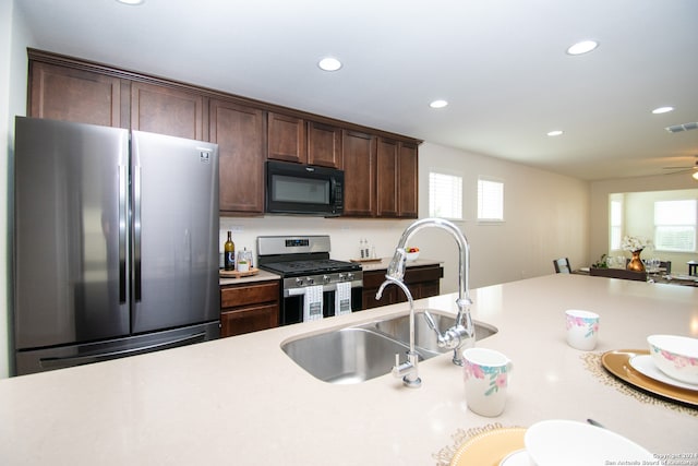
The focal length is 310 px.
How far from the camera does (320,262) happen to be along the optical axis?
3219mm

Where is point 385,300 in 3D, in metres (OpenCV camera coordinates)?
(0.38, 0.70, 3.27)

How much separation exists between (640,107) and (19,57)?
4.78 metres

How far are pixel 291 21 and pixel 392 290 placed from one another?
8.25ft

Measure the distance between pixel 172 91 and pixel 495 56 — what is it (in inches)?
91.8

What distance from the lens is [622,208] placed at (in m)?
8.28

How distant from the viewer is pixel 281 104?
9.45 feet

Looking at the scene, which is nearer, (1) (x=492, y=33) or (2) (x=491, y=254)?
(1) (x=492, y=33)

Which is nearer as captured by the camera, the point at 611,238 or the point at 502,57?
the point at 502,57

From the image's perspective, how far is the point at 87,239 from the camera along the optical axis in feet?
5.66

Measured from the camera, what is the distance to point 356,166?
3.38 m

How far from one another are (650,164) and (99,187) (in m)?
7.75

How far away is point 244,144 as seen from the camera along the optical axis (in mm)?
2688

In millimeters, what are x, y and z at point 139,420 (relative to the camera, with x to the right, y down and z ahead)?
(-427, 382, 640)

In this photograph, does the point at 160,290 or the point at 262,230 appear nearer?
the point at 160,290

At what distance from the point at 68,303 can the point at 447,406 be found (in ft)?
6.50

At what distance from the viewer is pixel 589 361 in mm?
944

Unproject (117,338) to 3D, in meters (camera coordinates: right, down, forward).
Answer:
(-1.34, 0.61, 1.81)

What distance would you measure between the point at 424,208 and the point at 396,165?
887 mm

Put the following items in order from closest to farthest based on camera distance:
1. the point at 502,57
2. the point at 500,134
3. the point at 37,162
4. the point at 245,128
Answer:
the point at 37,162
the point at 502,57
the point at 245,128
the point at 500,134

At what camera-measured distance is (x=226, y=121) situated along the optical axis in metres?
2.61

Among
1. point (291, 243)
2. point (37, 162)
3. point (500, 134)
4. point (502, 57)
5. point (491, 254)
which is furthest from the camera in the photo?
point (491, 254)

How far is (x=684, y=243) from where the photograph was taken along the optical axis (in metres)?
7.29
